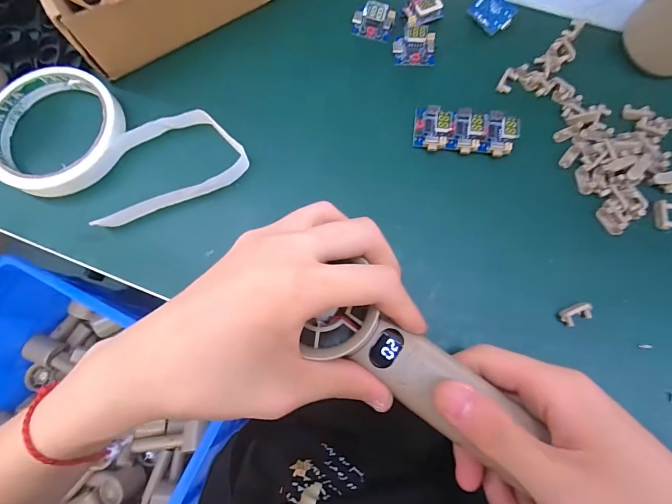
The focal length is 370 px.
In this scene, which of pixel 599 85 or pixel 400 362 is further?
pixel 599 85

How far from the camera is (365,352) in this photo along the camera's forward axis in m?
0.187

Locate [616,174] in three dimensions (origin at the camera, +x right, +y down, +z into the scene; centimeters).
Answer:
(18.3, -5.0, 24.3)

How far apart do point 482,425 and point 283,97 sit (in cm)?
24.2

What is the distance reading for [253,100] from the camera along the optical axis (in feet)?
0.884

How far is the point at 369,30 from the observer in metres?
0.280

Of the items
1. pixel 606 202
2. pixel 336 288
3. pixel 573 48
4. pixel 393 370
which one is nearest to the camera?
pixel 336 288

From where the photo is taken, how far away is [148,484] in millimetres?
702

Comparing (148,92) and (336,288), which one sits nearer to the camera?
(336,288)

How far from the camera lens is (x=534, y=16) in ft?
0.922

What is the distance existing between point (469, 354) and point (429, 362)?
2.9 centimetres

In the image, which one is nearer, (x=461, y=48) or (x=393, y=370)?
(x=393, y=370)

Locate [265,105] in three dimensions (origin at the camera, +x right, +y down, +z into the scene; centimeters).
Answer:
(-5.1, -10.6, 27.0)

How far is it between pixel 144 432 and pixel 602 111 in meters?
0.845

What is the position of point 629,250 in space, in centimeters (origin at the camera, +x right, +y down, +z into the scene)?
(19.0, -0.1, 24.2)

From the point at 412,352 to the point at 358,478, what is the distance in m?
0.172

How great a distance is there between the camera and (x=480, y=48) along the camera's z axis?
0.277m

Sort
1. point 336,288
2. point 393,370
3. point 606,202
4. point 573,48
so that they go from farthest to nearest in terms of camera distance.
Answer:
point 573,48, point 606,202, point 393,370, point 336,288

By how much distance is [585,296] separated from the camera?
0.793 ft

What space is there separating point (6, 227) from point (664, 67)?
1.510 ft

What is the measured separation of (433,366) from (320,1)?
0.915 ft

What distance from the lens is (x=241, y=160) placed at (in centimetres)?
25.1

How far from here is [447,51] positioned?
0.278 metres
